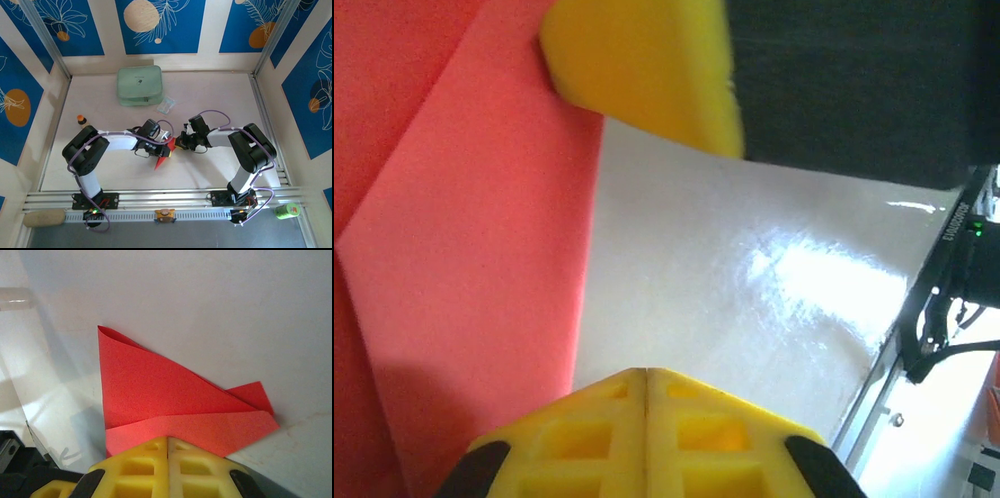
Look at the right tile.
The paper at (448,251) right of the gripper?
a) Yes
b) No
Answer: b
